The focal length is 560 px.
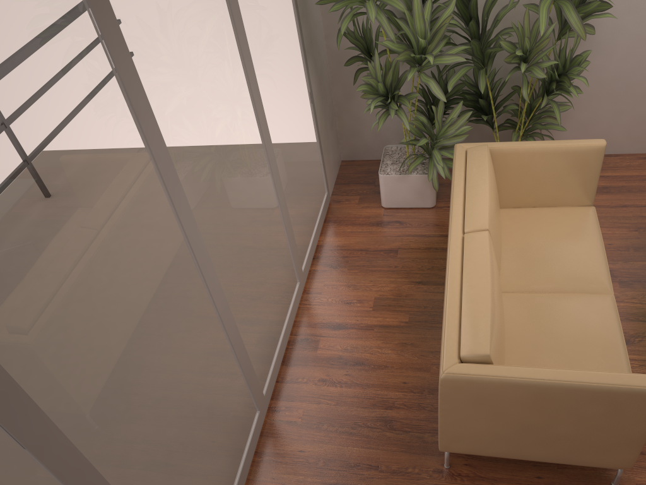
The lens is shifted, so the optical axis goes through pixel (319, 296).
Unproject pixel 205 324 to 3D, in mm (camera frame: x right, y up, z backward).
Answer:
(-491, -120, -2421)

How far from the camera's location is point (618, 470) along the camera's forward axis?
257cm

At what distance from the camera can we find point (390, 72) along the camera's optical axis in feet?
11.5

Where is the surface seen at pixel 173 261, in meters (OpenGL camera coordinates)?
(-0.56, 0.13, -2.13)

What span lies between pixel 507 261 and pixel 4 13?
8.83 ft

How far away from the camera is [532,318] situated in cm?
290

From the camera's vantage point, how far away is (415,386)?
321cm

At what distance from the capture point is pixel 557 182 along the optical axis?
3404 millimetres

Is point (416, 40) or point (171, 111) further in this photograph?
point (416, 40)

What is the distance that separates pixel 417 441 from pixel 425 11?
8.14 ft

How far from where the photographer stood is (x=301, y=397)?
328 centimetres

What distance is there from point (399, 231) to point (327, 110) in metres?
1.15

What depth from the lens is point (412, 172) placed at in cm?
420

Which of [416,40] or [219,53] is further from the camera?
[416,40]

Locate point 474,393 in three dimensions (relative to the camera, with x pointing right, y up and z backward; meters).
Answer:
(0.65, -0.40, -2.32)

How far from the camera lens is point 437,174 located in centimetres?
440

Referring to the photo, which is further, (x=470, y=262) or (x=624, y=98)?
(x=624, y=98)

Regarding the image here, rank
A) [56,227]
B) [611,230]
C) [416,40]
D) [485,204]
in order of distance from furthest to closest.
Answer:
1. [611,230]
2. [416,40]
3. [485,204]
4. [56,227]

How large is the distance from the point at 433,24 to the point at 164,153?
253 cm

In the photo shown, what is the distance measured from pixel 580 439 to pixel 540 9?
89.7 inches

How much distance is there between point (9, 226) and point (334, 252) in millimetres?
2917

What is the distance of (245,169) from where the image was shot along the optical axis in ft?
9.15

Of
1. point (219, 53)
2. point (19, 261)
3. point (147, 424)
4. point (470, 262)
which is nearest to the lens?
point (19, 261)
